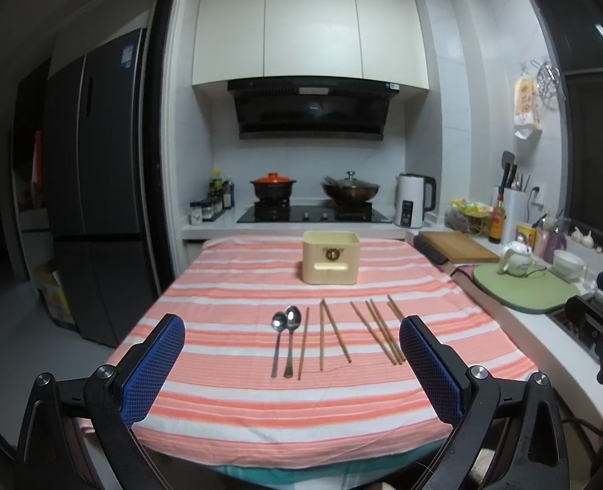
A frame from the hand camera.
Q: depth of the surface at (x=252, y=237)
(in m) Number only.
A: 1.070
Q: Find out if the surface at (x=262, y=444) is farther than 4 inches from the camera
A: yep
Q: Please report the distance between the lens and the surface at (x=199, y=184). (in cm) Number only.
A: 129.9
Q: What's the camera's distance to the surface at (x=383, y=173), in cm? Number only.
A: 158.6
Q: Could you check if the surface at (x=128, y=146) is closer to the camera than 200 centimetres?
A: yep
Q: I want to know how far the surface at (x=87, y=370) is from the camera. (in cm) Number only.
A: 102.7
